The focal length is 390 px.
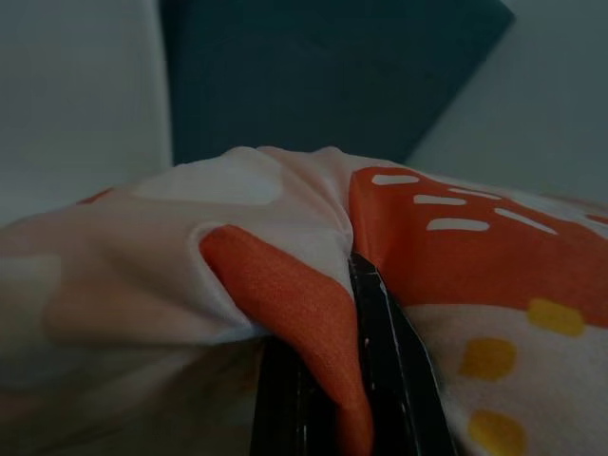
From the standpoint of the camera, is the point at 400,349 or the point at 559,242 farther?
the point at 559,242

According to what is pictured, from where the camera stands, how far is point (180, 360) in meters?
0.072

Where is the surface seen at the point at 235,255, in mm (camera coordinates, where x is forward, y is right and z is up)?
(65, -12, -5)

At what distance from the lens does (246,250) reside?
66 mm

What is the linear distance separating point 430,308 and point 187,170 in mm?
78

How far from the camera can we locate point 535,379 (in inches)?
2.67

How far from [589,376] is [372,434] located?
0.132 feet

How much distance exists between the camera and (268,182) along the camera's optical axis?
0.386ft

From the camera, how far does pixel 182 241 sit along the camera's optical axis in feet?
0.220

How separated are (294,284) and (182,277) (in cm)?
1.9

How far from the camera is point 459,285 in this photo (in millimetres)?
87

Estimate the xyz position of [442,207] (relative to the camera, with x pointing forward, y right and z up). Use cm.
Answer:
(11.6, 4.1, 0.6)

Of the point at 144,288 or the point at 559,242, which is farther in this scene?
the point at 559,242

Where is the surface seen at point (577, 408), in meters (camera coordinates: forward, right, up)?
(0.064, 0.045, -0.030)

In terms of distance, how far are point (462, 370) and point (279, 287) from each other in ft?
0.127

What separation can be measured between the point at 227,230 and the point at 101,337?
30 mm

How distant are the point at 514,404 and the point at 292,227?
0.053 m

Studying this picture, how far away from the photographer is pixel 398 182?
0.440 feet

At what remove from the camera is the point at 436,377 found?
0.073 m

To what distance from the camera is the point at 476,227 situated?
10.5cm
